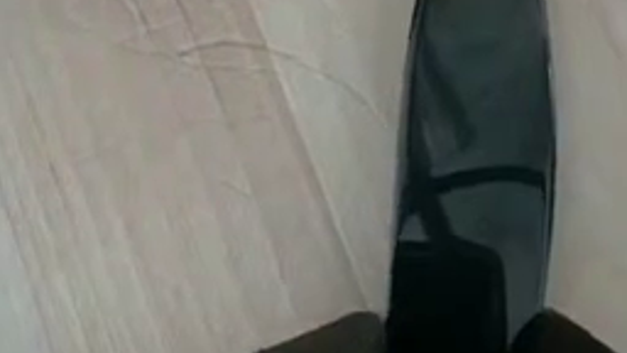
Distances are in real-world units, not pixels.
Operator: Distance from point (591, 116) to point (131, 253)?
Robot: around 6.6 centimeters
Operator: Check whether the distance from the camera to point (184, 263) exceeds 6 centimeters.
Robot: yes
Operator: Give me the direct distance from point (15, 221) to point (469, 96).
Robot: around 6.7 centimeters
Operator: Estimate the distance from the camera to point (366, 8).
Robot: around 11.3 centimeters
